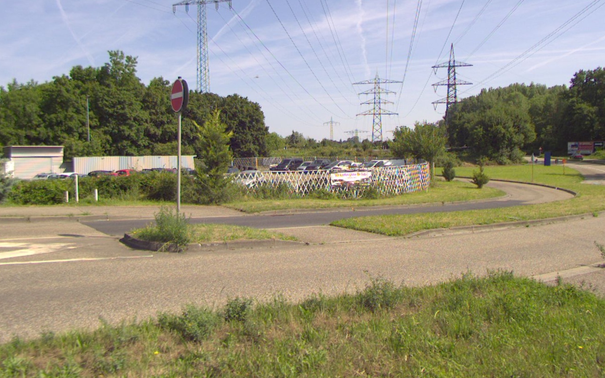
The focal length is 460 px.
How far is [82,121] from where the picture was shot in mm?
71619

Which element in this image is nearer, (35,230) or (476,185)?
(35,230)

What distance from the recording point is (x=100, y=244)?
784cm

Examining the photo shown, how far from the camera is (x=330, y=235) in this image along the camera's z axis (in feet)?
34.3

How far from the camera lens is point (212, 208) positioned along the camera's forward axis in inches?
638

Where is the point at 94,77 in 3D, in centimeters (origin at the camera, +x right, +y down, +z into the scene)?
(-3532, -1809, 7532)

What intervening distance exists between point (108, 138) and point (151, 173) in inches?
2334

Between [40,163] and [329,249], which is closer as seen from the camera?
[329,249]

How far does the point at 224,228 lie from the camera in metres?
9.40

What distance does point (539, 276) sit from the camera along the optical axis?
22.0 ft

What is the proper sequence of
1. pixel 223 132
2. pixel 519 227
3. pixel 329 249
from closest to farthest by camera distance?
pixel 329 249, pixel 519 227, pixel 223 132

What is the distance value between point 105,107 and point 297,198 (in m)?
62.5

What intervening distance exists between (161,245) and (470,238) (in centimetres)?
697

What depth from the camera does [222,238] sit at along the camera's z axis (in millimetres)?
8347

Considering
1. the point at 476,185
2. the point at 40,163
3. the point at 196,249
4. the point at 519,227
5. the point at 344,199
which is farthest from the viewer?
the point at 40,163

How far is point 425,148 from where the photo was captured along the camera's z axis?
1394 inches

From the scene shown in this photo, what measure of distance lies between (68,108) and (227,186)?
61705mm

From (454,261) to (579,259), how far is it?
2.34 meters

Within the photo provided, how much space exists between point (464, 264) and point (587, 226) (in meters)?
8.76

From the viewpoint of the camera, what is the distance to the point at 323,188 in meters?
24.9

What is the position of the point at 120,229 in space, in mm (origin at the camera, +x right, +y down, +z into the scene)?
(-4096, 869, 10098)

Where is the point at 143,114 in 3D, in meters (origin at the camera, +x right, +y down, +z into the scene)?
(-27.30, -12.26, 76.74)

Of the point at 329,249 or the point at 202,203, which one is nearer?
the point at 329,249
